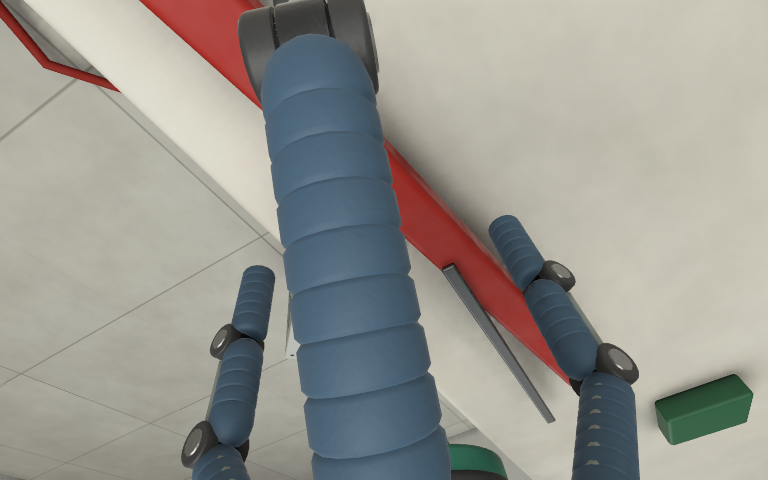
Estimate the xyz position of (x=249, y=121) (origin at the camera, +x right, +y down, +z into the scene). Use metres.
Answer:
(-0.069, -0.061, 0.201)

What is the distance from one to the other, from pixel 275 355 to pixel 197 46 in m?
1.697

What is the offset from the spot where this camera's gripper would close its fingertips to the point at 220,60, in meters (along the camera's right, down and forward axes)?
(-0.059, -0.051, -0.015)

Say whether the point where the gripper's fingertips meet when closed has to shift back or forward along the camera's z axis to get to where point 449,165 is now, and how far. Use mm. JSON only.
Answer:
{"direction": "forward", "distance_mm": 60}

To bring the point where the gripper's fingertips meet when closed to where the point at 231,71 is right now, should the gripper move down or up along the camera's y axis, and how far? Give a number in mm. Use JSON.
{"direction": "up", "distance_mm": 48}

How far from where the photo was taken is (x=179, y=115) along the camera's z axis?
0.195 m

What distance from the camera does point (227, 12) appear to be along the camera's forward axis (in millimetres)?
149

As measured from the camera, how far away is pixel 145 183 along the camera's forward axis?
1.101 meters

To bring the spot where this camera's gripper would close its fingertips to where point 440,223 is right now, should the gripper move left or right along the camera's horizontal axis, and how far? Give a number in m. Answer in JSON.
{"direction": "right", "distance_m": 0.041}

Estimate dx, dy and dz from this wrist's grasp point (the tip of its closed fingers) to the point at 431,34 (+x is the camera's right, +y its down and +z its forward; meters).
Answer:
(0.030, -0.076, 0.012)

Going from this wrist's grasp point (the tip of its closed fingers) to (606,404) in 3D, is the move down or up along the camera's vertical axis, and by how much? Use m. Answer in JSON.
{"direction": "down", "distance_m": 0.071}

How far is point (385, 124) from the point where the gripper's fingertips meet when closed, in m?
0.056

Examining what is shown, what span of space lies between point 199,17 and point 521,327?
28.8 cm

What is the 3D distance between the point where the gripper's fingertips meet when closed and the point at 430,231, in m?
0.071

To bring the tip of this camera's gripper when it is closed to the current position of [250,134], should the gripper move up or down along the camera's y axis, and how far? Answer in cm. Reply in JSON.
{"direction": "up", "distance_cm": 3.3}

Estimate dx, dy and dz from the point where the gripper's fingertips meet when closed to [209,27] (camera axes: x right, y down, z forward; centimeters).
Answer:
(-6.0, -6.0, -2.3)

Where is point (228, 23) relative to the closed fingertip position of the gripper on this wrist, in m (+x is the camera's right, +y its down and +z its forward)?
(-0.052, -0.062, -0.023)

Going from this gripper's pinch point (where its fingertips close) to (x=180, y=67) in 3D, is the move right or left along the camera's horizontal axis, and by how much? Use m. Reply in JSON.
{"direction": "left", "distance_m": 0.086}

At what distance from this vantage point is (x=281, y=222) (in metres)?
0.049
